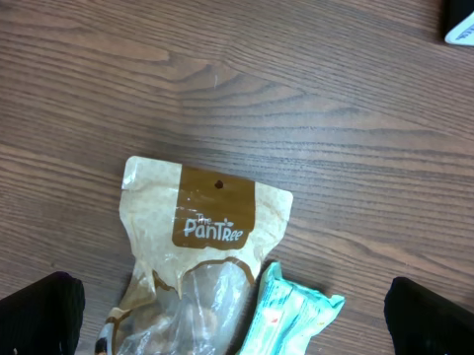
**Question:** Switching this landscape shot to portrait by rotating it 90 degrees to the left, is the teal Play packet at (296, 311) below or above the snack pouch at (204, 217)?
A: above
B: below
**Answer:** A

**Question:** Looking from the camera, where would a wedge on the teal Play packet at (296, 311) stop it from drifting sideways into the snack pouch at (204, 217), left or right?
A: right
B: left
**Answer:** B

